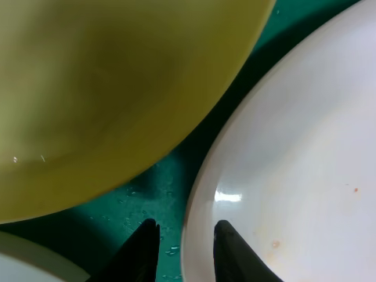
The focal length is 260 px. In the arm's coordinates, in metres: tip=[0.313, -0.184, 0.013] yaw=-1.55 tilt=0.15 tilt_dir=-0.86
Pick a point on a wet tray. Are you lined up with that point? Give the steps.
Wet tray: at (131, 212)
Where the gripper would land: (181, 213)
Offset right in the picture ~ -0.021 m
Offset up in the picture ~ -0.003 m
Picture right, in the arm's axes = (cos(yaw), sin(yaw)) = (cos(-1.55), sin(-1.55)) = (0.021, -1.000)
Picture up, in the arm's axes = (-sin(yaw), cos(yaw)) = (1.000, 0.021)
Move = offset right * picture right + offset up * picture up = -0.021 * (0.021, -1.000) + (-0.003) * (1.000, 0.021) = (-0.003, 0.021) m
New position = tip + move = (0.313, -0.184) + (-0.003, 0.021) = (0.310, -0.163) m
Length of the move = sqrt((-0.003)**2 + 0.021**2) = 0.021 m
Lined up (within 0.02 m)? 0.021 >= 0.02, so no
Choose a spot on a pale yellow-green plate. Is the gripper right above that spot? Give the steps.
Pale yellow-green plate: at (76, 102)
Where the gripper would land: (181, 213)
Offset right in the picture ~ -0.037 m
Offset up in the picture ~ 0.046 m
Picture right, in the arm's axes = (cos(yaw), sin(yaw)) = (cos(-1.55), sin(-1.55)) = (0.021, -1.000)
Picture up, in the arm's axes = (-sin(yaw), cos(yaw)) = (1.000, 0.021)
Move = offset right * picture right + offset up * picture up = -0.037 * (0.021, -1.000) + 0.046 * (1.000, 0.021) = (0.045, 0.038) m
New position = tip + move = (0.313, -0.184) + (0.045, 0.038) = (0.358, -0.146) m
Length of the move = sqrt(0.045**2 + 0.038**2) = 0.059 m
Lined up (within 0.02 m)? 0.059 >= 0.02, so no
